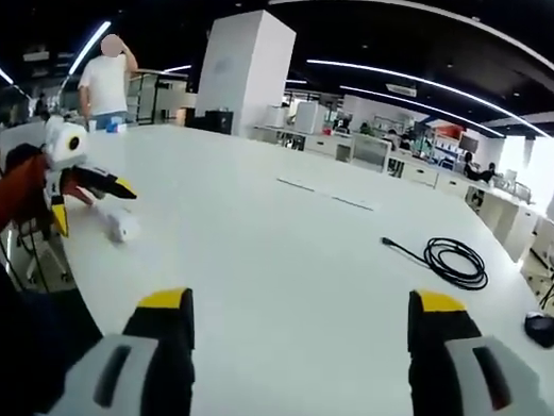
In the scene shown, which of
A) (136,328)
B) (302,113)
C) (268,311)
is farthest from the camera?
(302,113)

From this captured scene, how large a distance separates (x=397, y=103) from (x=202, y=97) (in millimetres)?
4645

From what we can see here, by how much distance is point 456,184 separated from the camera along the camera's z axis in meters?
1.82

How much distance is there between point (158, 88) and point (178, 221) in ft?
24.89

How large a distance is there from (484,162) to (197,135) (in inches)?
293.05

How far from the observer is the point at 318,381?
14.9cm

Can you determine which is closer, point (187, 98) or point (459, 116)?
point (459, 116)

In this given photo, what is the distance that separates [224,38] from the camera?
269.0 cm

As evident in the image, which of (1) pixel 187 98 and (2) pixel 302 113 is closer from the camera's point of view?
(2) pixel 302 113

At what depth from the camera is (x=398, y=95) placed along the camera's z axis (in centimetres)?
461.6

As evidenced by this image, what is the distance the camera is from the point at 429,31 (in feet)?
6.10

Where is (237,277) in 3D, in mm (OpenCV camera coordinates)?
(-50, 86, 268)

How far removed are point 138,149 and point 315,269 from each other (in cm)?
90.0

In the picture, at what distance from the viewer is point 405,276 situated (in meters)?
0.30

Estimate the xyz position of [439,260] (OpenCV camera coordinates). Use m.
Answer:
(0.305, 0.105, 0.338)

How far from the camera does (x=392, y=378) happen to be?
14.4 cm

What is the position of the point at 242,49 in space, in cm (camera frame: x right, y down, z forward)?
(-54.9, -225.1, 262.0)

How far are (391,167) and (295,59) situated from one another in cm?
424.1

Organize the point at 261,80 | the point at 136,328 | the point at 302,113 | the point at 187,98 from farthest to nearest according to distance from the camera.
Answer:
the point at 187,98 → the point at 261,80 → the point at 302,113 → the point at 136,328

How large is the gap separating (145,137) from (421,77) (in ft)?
17.58

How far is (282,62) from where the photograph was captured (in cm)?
315.9

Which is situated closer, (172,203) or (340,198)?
(172,203)

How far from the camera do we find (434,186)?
196.1 centimetres
